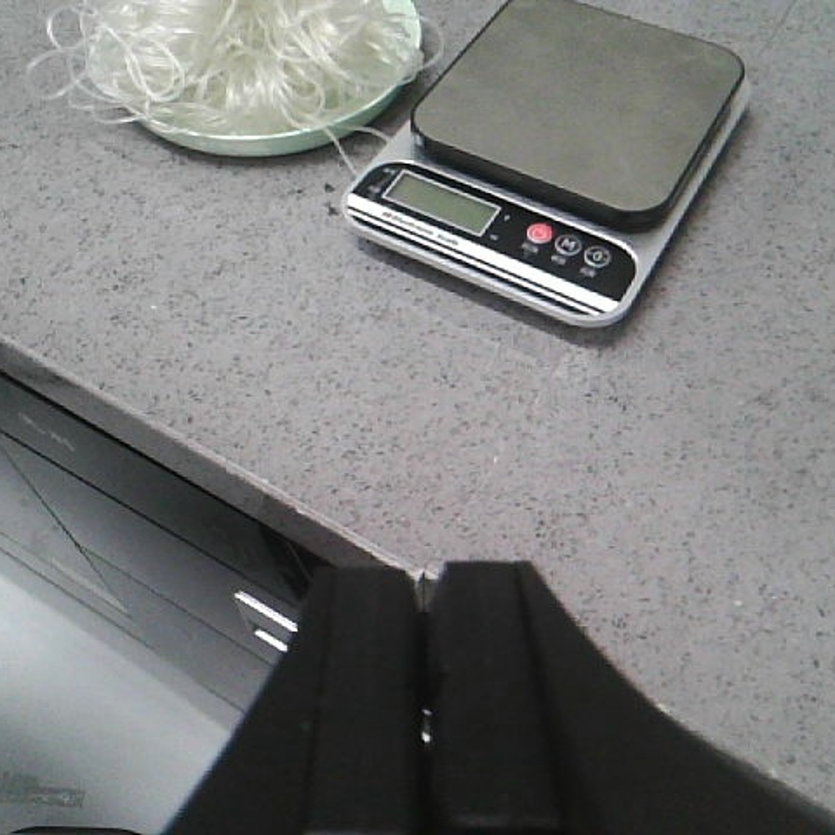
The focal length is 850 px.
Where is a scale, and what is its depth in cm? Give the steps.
Position in the image: (540, 178)
Endpoints: (437, 81), (681, 220)
Size in pixels = sqrt((681 - 437)**2 + (220 - 81)**2) = 281 px
Real size ~ 14.1 cm
Distance = focal length * real size / size in pixels = 850 * 14.1 / 281 = 42.7 cm
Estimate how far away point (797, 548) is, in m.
0.335
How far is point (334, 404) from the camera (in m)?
0.374
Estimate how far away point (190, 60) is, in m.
0.433
